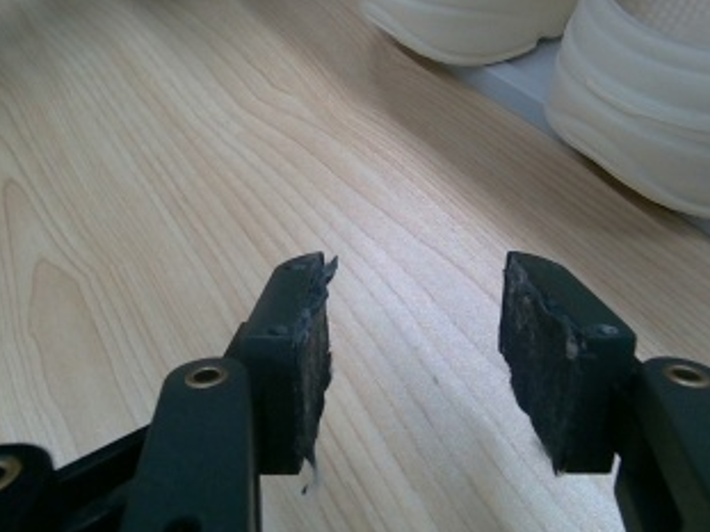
In camera coordinates, the spot at pixel <99, 133> has a depth of twenty-five centimetres.
From the lens, the spot at pixel <176, 464> is about six centimetres away.
Measured in 3D, the distance from the spot at pixel <49, 90> to the spot at pixel <245, 53> is eleven centimetres.
Measured in 3D, the distance from the spot at pixel <272, 261> to the spot at pixel <99, 133> is thirteen centimetres.
When the spot at pixel <587, 261> and the spot at pixel <49, 90> are compared by camera distance, the farther is the spot at pixel <49, 90>.
The estimated depth of the spot at pixel <660, 416> from the camera is six centimetres.
The image puts the spot at pixel <245, 53> at a depth of twenty-six centimetres.
In this image, the depth of the spot at pixel <272, 261> is roughly nineteen centimetres.
